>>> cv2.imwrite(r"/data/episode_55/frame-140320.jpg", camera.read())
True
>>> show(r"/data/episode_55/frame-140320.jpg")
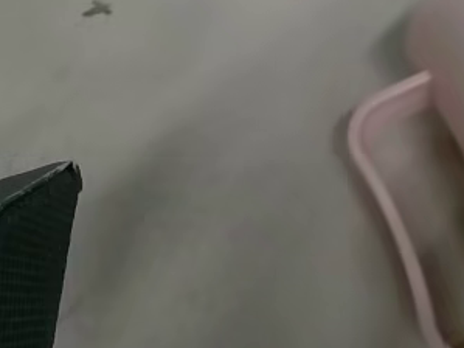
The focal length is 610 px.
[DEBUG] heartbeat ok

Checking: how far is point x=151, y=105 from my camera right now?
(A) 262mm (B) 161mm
B
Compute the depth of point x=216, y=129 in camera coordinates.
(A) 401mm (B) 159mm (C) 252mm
B
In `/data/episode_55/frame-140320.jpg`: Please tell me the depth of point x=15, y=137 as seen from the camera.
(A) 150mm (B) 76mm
A
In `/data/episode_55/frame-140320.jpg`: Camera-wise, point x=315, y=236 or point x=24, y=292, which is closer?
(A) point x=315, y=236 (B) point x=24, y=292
B
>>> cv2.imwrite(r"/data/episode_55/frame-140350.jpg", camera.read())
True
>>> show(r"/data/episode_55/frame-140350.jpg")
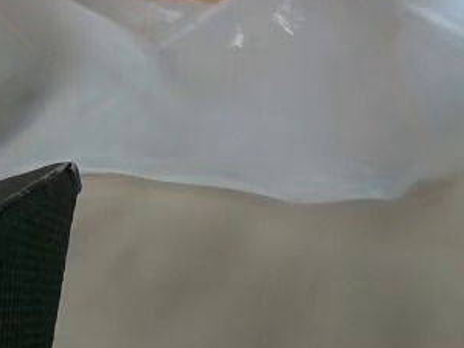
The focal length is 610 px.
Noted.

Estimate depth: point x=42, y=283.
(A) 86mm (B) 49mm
A
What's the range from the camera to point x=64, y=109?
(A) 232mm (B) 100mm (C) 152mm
A
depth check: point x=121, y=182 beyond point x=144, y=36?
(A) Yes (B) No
B
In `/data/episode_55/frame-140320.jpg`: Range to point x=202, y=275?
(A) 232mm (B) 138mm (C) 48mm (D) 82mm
B
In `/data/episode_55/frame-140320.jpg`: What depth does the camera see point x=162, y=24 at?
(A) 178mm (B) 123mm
A
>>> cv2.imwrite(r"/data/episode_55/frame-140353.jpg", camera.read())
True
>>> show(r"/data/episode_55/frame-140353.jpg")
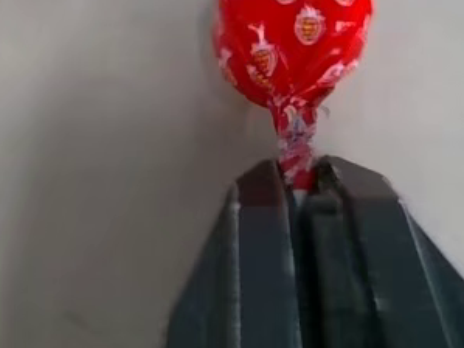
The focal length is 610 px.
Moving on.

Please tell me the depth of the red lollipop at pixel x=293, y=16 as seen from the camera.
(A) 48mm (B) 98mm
B
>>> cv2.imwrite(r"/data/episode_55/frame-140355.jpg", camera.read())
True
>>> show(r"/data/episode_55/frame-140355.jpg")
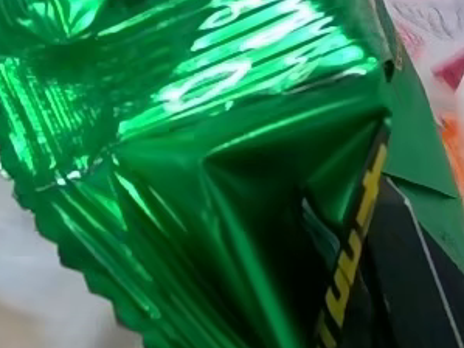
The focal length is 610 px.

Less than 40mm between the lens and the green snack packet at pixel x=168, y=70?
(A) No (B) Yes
A
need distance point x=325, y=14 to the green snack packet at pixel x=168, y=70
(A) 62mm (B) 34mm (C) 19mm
C
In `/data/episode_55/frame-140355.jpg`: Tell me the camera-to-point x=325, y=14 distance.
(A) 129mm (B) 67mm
B
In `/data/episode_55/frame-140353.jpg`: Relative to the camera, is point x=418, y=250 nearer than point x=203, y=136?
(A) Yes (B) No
A
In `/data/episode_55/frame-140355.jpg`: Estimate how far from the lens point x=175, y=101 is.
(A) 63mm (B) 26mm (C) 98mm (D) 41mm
A
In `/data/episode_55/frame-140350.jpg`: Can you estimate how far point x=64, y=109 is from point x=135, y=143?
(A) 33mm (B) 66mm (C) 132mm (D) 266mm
A
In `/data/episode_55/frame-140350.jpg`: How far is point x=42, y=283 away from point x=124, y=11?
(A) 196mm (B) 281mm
A
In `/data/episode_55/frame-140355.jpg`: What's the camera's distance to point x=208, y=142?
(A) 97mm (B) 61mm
B
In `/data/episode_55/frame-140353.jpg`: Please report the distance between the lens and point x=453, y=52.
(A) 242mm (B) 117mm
B
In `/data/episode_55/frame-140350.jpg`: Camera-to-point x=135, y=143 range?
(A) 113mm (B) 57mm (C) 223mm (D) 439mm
C
